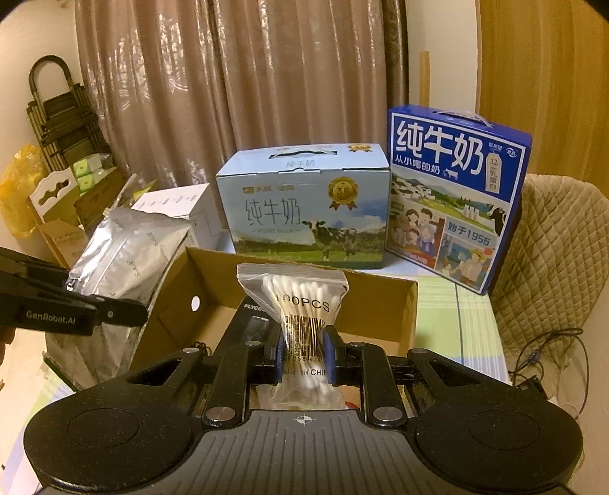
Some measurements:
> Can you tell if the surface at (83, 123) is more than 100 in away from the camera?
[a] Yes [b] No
b
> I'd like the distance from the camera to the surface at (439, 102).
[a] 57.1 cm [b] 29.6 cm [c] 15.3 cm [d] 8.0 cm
a
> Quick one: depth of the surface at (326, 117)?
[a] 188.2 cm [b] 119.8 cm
b
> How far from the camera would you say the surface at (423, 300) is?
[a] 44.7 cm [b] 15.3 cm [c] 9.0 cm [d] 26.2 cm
a
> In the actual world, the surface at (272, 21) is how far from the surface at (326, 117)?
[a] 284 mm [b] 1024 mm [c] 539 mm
c
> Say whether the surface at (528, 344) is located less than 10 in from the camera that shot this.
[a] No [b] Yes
a
